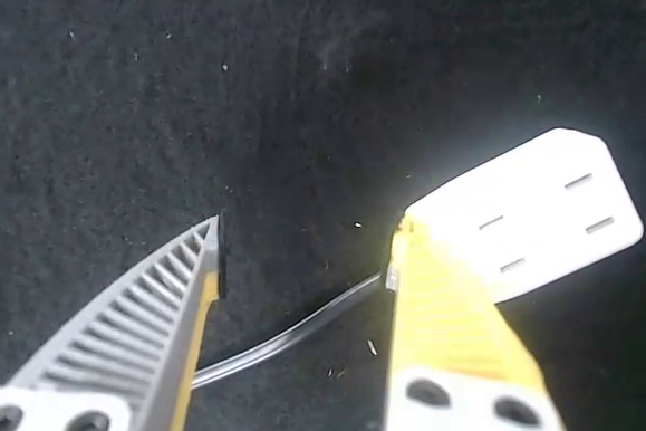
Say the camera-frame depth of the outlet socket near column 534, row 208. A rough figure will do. Approx. 12 cm.
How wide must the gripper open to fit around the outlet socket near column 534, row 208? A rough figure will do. Approx. 4 cm.
